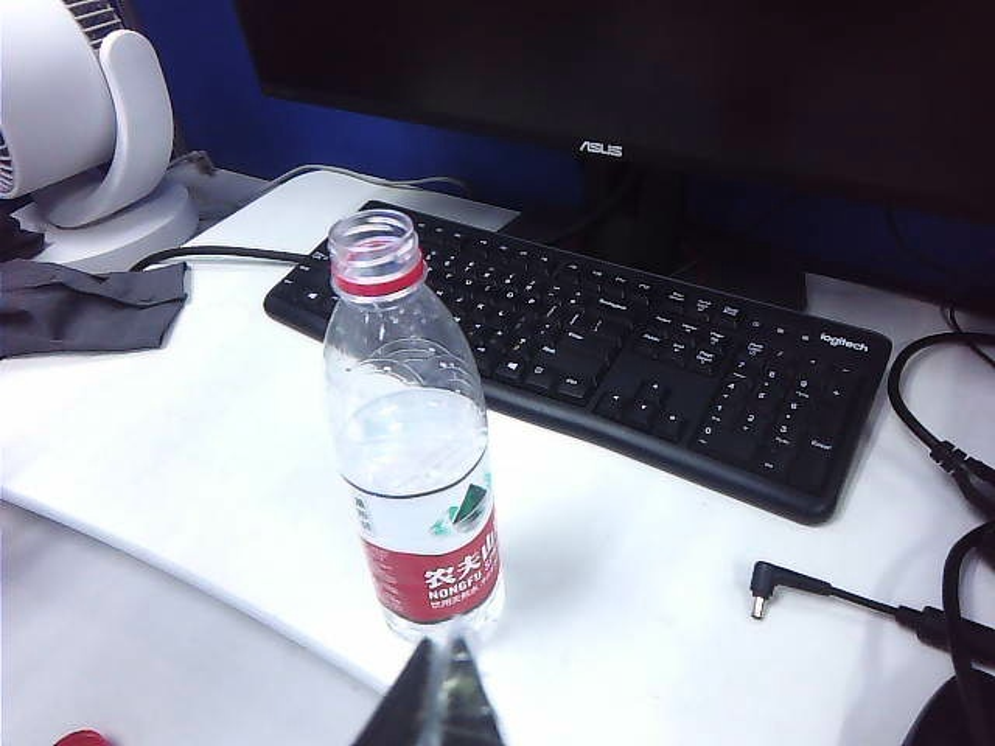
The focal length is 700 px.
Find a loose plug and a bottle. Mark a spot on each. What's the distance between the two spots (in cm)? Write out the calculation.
Loose plug: pixel (761, 588), depth: about 36.0 cm
Bottle: pixel (412, 467), depth: about 26.6 cm
Difference in the image plane: about 18.0 cm
Depth difference = 36.0 - 26.6 = 9.4 cm
Straight-line distance = sqrt(difference in the image plane^2 + depth difference^2) = sqrt(18.0^2 + 9.4^2) = 20.3 cm
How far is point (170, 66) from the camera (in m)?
0.84
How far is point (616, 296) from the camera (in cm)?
51.5
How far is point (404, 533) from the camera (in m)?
0.29
